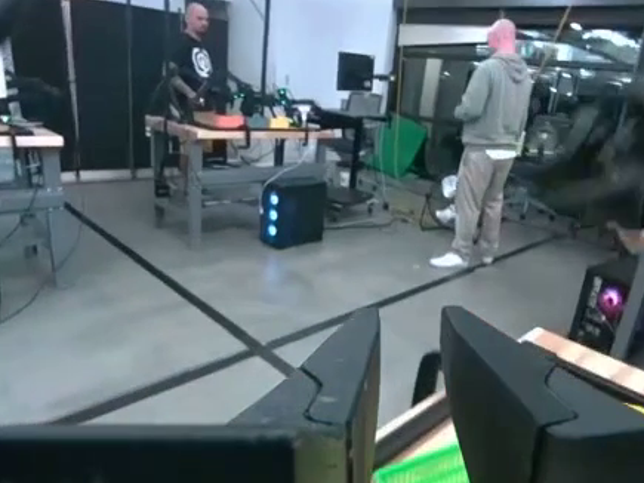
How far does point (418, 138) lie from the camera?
5.49 metres

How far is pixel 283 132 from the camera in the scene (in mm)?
3691

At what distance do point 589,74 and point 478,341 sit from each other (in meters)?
4.97

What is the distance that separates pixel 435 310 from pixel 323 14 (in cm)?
338.8

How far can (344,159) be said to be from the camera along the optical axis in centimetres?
499.8

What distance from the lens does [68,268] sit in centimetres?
317.7

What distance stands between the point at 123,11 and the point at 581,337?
4.74 metres

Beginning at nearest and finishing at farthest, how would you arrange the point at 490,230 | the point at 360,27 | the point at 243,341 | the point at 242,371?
the point at 242,371, the point at 243,341, the point at 490,230, the point at 360,27

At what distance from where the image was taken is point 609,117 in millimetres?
428

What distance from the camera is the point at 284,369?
2257 mm

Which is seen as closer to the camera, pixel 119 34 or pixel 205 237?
pixel 205 237

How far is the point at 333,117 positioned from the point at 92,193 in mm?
2450

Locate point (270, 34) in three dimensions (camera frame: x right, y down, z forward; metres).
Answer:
(-0.480, -1.963, 4.636)

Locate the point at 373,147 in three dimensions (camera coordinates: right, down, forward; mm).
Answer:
(621, -1106, 5628)

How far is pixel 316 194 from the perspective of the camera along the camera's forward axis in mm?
3938

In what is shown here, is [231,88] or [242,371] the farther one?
[231,88]

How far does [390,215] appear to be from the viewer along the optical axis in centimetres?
477.3

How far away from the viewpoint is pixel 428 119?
215.26 inches

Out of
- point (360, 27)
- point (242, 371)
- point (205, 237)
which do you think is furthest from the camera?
point (360, 27)

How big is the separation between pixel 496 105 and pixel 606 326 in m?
1.54

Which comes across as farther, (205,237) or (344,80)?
(344,80)

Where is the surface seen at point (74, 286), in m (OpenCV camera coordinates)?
(-1.441, 0.266, 2.956)

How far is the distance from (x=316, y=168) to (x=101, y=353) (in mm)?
2479
